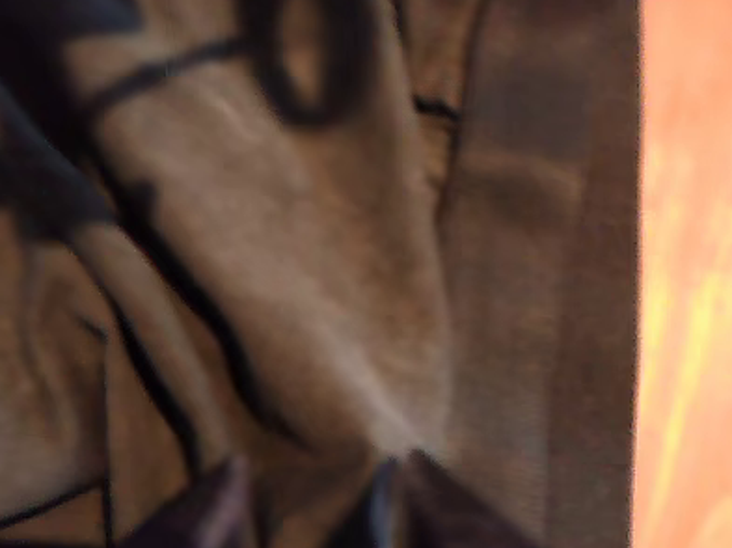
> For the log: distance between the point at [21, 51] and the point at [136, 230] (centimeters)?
4.0 cm.
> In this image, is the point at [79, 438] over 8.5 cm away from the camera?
Yep.
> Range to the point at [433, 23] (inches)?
7.4 in.
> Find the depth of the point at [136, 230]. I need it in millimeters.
149 mm.
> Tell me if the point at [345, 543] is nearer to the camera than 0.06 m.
Nope.
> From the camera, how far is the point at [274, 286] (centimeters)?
15.1 cm.
